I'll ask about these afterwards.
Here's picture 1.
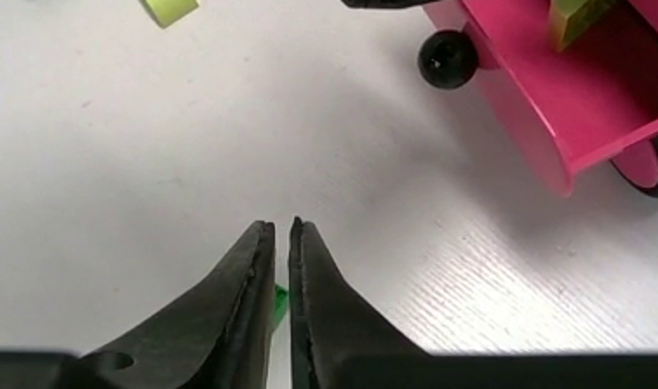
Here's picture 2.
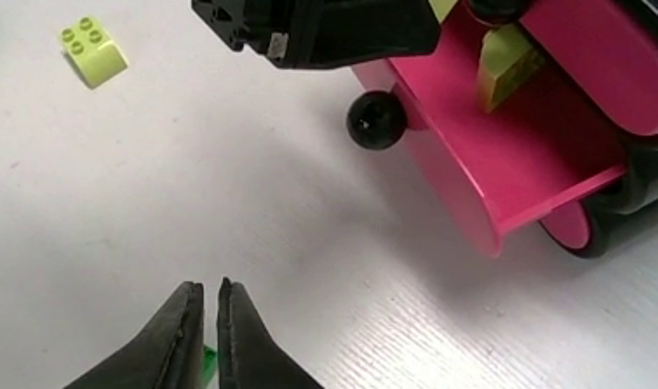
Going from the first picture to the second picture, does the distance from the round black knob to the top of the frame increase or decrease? increase
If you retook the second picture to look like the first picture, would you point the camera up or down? down
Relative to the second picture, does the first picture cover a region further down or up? down
